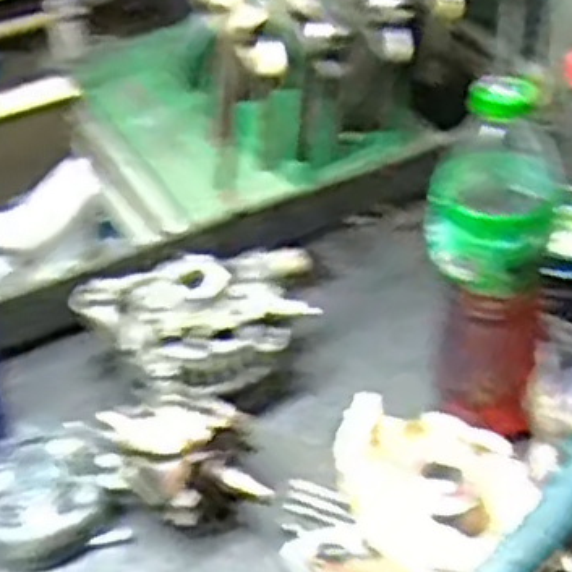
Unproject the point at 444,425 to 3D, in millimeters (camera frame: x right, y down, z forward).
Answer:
(109, 95, 738)

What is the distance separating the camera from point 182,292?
2.456 ft

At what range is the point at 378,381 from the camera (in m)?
0.815

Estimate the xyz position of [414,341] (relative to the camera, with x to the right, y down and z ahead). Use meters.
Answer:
(0.099, 0.043, 0.835)

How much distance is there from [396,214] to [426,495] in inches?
12.05

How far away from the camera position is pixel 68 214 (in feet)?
5.371

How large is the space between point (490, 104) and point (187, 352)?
0.271 meters

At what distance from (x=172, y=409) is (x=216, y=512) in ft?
0.261

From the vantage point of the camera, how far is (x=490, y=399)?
747mm

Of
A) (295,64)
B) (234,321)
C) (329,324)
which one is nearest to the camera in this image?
(295,64)

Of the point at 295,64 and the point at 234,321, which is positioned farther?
the point at 234,321

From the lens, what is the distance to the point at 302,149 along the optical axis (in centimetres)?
72.8

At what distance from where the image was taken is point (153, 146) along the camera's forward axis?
110.0 centimetres

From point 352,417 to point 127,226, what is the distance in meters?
0.547

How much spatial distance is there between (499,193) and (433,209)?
0.063 meters

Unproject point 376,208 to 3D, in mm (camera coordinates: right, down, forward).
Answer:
(79, -68, 931)

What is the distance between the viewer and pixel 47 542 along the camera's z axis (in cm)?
70.6

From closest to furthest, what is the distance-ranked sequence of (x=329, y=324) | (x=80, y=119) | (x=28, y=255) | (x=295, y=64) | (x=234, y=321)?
(x=295, y=64) → (x=234, y=321) → (x=329, y=324) → (x=80, y=119) → (x=28, y=255)

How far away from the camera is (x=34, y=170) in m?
2.371

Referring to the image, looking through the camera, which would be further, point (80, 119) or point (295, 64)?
point (80, 119)

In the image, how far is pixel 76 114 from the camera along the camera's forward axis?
1.173 meters

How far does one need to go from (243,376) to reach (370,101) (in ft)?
0.762
